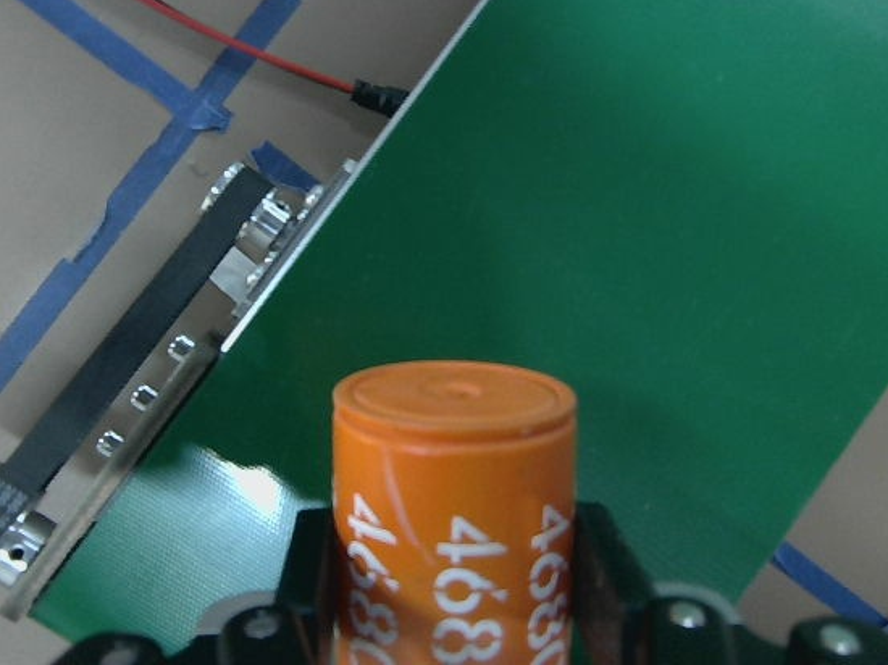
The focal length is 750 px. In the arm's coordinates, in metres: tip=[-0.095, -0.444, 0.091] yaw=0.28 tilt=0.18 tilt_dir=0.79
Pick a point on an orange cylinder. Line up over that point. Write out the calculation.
Orange cylinder: at (452, 451)
Going straight down, the gripper lands at: (448, 549)
Offset right in the image: about -0.006 m
Offset up in the image: about 0.029 m
Image right, in the arm's axes = (cos(yaw), sin(yaw)) = (cos(0.28), sin(0.28)) = (0.961, 0.276)
Image up, in the arm's axes = (-sin(yaw), cos(yaw)) = (-0.276, 0.961)
Move = offset right * image right + offset up * image up = -0.006 * (0.961, 0.276) + 0.029 * (-0.276, 0.961) = (-0.014, 0.026) m
New position = tip + move = (-0.095, -0.444) + (-0.014, 0.026) = (-0.109, -0.418) m
Distance to move = sqrt((-0.014)^2 + 0.026^2) = 0.030 m
Lined up before moving (within 0.02 m)? 0.030 >= 0.02, so no
